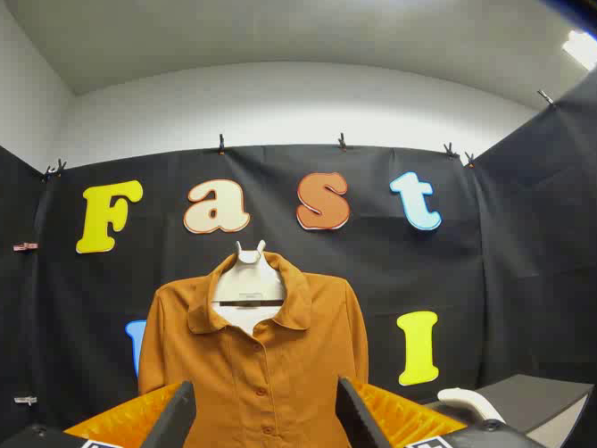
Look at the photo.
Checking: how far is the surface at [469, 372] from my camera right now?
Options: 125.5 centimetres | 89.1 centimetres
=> 89.1 centimetres
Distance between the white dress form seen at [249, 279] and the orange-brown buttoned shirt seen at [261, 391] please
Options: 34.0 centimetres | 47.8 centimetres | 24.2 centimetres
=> 24.2 centimetres
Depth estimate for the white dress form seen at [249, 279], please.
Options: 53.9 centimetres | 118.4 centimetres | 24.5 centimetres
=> 53.9 centimetres
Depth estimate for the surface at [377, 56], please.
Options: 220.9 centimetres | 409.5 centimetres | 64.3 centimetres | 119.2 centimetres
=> 220.9 centimetres
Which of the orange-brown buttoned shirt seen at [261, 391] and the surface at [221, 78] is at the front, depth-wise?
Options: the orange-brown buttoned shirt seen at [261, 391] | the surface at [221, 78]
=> the orange-brown buttoned shirt seen at [261, 391]
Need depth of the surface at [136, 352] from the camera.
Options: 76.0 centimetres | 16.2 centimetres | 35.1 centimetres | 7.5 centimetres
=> 76.0 centimetres
